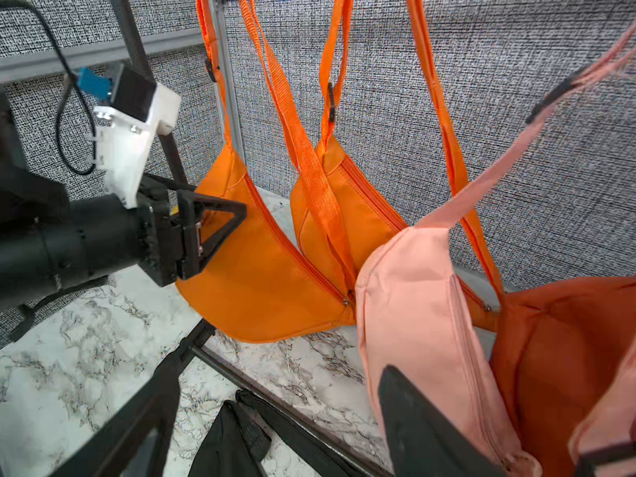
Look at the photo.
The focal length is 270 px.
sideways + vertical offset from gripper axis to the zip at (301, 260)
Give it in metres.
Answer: Right: 0.021 m / down: 0.067 m
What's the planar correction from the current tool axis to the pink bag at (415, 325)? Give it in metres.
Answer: Right: 0.131 m / down: 0.105 m
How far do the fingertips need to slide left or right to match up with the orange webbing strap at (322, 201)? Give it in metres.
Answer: Right: 0.041 m
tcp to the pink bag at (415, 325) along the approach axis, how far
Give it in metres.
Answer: 0.134 m
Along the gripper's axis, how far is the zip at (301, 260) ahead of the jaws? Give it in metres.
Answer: 0.183 m
